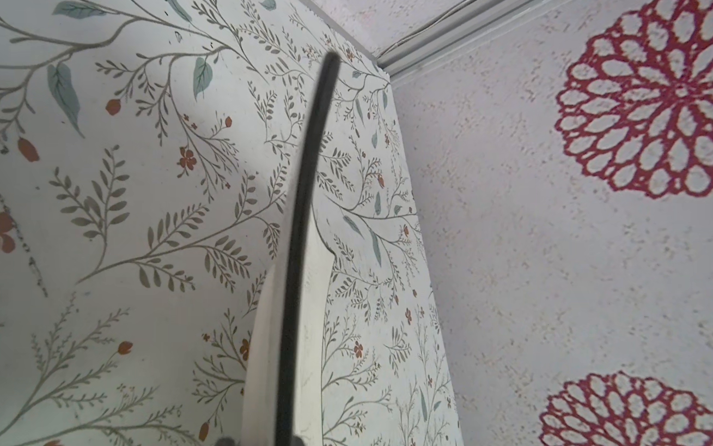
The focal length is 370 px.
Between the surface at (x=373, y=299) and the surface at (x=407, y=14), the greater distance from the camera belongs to the surface at (x=407, y=14).
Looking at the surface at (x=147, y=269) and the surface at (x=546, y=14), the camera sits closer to the surface at (x=147, y=269).
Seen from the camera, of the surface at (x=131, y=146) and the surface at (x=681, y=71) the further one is the surface at (x=681, y=71).
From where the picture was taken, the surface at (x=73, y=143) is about 145 mm away.
